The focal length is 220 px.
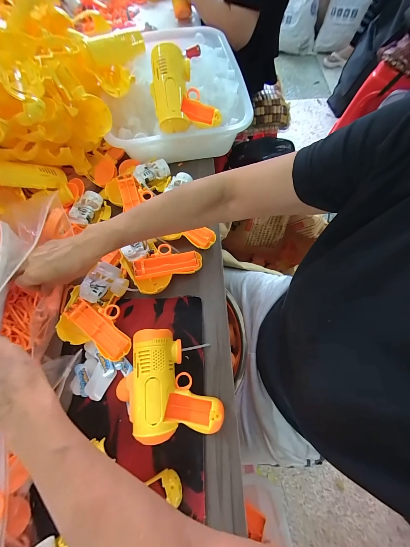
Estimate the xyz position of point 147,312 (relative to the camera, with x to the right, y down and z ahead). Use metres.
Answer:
(-0.101, 0.067, 0.381)

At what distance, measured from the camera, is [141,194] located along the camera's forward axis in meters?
0.441

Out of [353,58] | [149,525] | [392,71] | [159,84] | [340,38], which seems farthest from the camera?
[340,38]

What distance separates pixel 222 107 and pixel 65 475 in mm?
583

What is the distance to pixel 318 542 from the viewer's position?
0.761 metres

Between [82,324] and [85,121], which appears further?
[85,121]

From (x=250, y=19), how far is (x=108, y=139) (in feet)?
1.870

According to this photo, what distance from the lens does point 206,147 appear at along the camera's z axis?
1.488ft

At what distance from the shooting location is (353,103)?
3.731 feet

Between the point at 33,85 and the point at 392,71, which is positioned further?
the point at 392,71

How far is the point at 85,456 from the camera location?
0.192m

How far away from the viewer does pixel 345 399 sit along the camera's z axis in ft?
0.616

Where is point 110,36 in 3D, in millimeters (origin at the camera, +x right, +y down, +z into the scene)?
(-192, -481, 445)

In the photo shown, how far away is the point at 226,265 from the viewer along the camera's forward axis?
61.1 cm

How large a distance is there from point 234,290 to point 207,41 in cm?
59.9

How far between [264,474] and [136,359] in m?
0.412

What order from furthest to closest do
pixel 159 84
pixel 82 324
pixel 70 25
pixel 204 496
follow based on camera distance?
1. pixel 70 25
2. pixel 159 84
3. pixel 82 324
4. pixel 204 496

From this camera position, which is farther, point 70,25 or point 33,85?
point 70,25

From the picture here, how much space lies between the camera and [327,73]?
5.347 feet

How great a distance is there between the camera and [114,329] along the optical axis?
0.344 m

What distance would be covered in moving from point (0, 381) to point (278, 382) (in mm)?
353

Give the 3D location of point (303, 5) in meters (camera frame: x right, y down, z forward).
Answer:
(0.676, -1.844, 1.505)

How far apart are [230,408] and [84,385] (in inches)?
8.88
